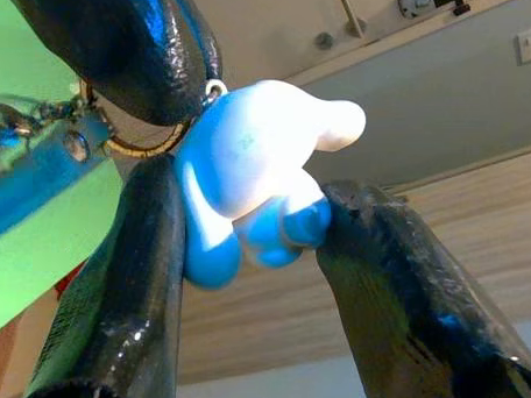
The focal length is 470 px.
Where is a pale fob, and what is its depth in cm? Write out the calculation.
Position in the image: (240, 160)
Edge pixels: (216, 286), (290, 85)
Span in the image = sqrt((290 - 216)^2 + (286 - 85)^2) = 214 px
Actual span: about 4.4 cm
Distance from the camera = focal length * actual span / span in the image = 470 * 4.4 / 214 = 9.7 cm
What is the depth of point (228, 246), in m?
0.09
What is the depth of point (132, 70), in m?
0.09
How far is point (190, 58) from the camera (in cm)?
9.4
